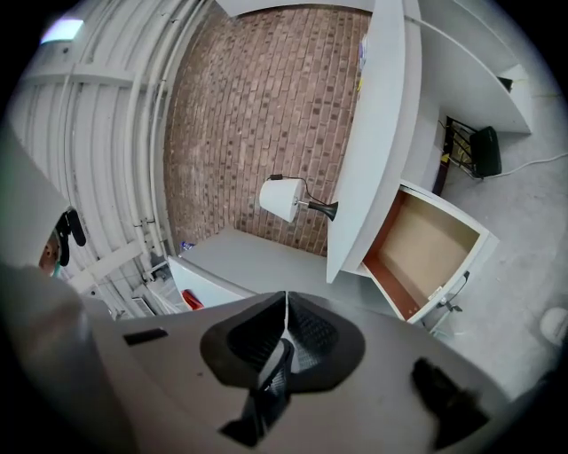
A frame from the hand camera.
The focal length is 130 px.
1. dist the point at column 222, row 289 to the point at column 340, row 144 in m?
They're about 1.052 m apart.
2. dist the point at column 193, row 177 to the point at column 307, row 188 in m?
They're about 1.082 m apart.
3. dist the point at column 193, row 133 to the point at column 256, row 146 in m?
They're about 0.692 m apart.
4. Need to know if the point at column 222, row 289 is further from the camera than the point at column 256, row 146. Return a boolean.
False
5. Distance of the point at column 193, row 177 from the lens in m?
1.117 m, roughly.
